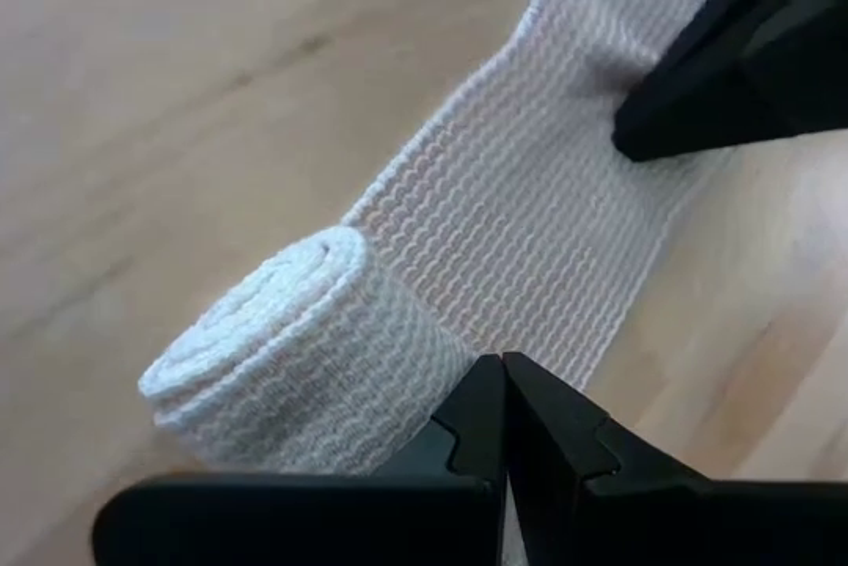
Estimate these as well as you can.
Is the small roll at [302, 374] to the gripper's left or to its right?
left
